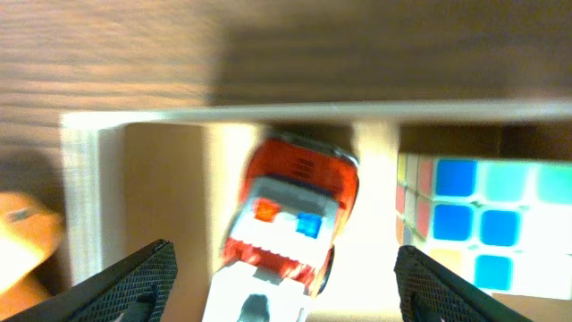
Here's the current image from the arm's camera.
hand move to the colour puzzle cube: 3 inches right / 0 inches up / 1 inch forward
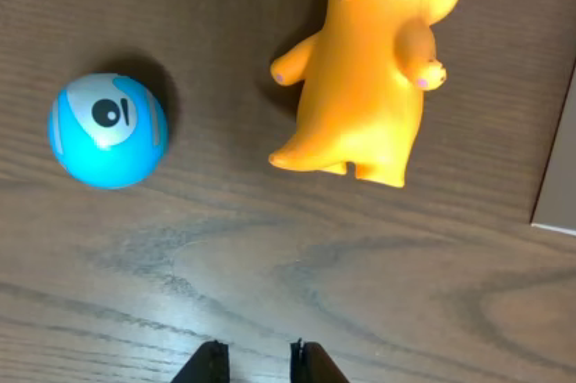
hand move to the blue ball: 3 inches left / 0 inches up / 5 inches forward
